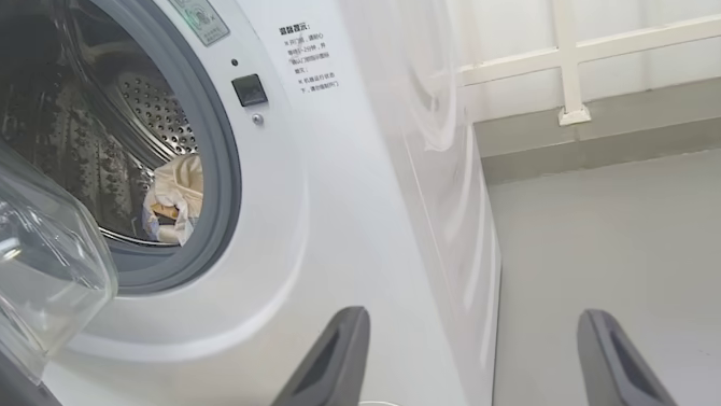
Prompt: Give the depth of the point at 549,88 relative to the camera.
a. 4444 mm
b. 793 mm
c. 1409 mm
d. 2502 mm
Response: c.

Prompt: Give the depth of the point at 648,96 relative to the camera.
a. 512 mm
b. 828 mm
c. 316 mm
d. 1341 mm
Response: d.

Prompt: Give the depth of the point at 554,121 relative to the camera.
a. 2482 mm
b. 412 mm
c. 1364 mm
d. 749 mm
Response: c.

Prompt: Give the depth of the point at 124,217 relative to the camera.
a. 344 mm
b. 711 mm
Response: b.

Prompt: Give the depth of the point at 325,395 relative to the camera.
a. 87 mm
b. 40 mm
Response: a.

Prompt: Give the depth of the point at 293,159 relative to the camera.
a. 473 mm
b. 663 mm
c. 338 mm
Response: a.

